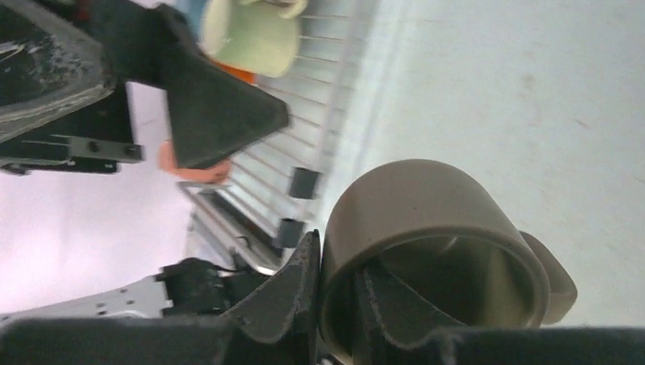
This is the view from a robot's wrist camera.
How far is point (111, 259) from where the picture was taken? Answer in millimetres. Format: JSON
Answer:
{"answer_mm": 763}
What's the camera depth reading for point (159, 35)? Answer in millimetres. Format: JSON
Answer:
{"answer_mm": 249}
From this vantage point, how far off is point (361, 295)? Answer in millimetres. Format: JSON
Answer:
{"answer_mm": 92}
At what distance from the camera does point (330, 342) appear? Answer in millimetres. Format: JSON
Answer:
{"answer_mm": 123}
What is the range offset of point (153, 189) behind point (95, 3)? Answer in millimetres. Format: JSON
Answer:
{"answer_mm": 549}
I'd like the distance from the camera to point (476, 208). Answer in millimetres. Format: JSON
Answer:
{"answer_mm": 109}
